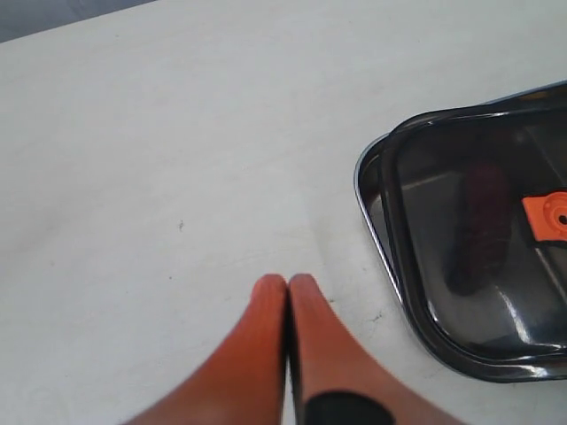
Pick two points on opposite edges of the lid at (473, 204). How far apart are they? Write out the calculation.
Actual size ≈ 16.2 cm
Edges: (473, 107), (473, 375)
Size in the image = 375 - 107 = 268 px
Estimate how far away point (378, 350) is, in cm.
27.8
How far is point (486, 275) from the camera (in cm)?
29.5
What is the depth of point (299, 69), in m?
0.375
